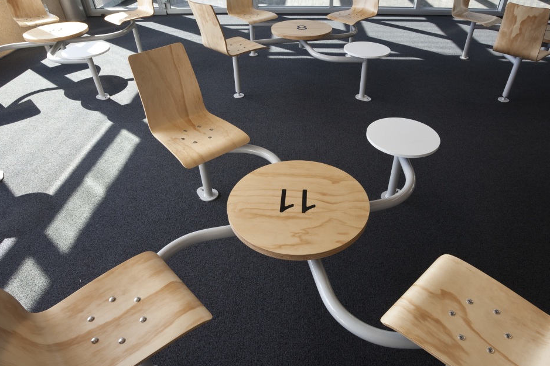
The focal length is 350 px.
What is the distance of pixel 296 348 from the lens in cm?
156

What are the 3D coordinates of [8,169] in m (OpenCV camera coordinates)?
(-2.01, -0.10, 2.76)

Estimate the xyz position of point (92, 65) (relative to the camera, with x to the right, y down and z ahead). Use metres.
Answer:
(-1.76, -1.14, 3.54)

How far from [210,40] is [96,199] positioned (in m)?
1.85

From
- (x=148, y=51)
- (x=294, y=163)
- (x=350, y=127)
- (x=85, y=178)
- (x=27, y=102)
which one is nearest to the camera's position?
(x=294, y=163)

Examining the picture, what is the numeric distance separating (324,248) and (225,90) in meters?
2.93

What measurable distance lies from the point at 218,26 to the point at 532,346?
3014mm

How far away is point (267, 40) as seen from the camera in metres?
3.85

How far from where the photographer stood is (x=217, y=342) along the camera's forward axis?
1.59 metres

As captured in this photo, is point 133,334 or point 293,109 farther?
point 293,109

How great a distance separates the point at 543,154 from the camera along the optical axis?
8.99 feet

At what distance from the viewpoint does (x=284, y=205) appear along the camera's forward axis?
1.41 m

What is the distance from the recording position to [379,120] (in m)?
2.03

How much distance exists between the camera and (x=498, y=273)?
1.83m

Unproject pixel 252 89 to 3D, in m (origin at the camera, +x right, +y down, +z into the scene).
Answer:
(-0.23, -0.99, 3.79)

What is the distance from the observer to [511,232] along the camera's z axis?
207cm

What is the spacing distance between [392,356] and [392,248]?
2.14 feet

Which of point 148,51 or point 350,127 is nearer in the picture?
point 148,51

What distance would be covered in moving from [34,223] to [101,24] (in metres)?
4.66

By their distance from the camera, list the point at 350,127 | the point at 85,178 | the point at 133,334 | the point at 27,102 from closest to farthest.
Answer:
1. the point at 133,334
2. the point at 85,178
3. the point at 350,127
4. the point at 27,102

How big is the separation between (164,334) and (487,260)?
5.76 ft

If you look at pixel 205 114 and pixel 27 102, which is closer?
pixel 205 114

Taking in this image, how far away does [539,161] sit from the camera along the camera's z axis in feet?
8.77
